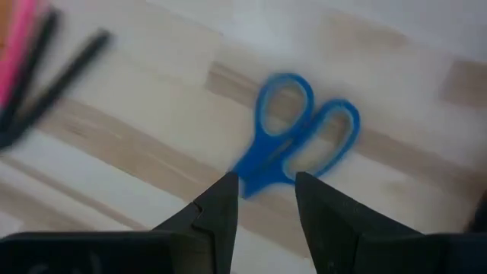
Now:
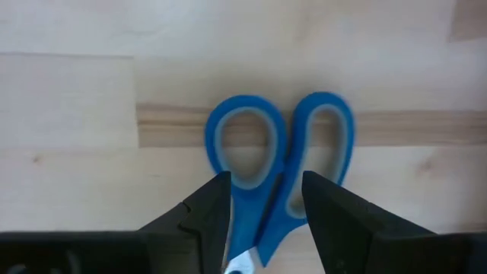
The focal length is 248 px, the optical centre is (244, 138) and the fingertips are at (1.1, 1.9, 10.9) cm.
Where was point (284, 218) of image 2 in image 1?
[278, 172]
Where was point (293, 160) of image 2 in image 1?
[303, 137]
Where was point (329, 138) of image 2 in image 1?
[334, 137]
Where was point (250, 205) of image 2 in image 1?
[262, 146]
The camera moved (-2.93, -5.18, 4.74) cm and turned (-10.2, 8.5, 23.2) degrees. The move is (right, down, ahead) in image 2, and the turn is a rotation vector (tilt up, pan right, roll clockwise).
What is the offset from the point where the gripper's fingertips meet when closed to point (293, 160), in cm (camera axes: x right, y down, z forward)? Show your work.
In image 1: (303, 137)
Lens distortion: small
Corrected for the turn = (303, 137) rotated by (10.2, -8.5, -23.2) degrees = (253, 78)
Parallax in y = 78 − 160 = -82 px
Pixels from centre = 78 − 138 = -60 px
Depth = (focal length × move down − pixels from centre × move ahead) ÷ parallax = (248 × (-5.18) − (-60) × 4.74) ÷ (-82) = (-1284.64 − (-284.4)) ÷ (-82) = -1000.24 ÷ (-82) = 12.2 cm
Right of the camera = (x − centre x) × depth ÷ focal length = (293 − 244) × 12.2 ÷ 248 = 2.4 cm
Down from the camera = (y − centre y) × depth ÷ focal length = (160 − 138) × 12.2 ÷ 248 = 1.1 cm
Offset = (right, down, depth) − fingertips = (2.4, 1.1, 12.2) − (1.1, 1.9, 10.9) = (1.3, -0.8, 1.3) cm
Is that point where the fingertips would close? maybe
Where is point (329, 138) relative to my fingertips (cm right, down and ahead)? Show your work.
In image 1: (334, 137)
Lens distortion: small
Corrected for the turn = (334, 137) rotated by (10.2, -8.5, -23.2) degrees = (281, 66)
Parallax in y = 66 − 138 = -72 px
Pixels from centre = 66 − 138 = -72 px
Depth = (focal length × move down − pixels from centre × move ahead) ÷ parallax = (248 × (-5.18) − (-72) × 4.74) ÷ (-72) = (-1284.64 − (-341.28)) ÷ (-72) = -943.36 ÷ (-72) = 13.1 cm
Right of the camera = (x − centre x) × depth ÷ focal length = (329 − 244) × 13.1 ÷ 248 = 4.5 cm
Down from the camera = (y − centre y) × depth ÷ focal length = (138 − 138) × 13.1 ÷ 248 = 0.0 cm
Offset = (right, down, depth) − fingertips = (4.5, 0.0, 13.1) − (1.1, 1.9, 10.9) = (3.4, -1.9, 2.2) cm
Is that point where the fingertips would close? no
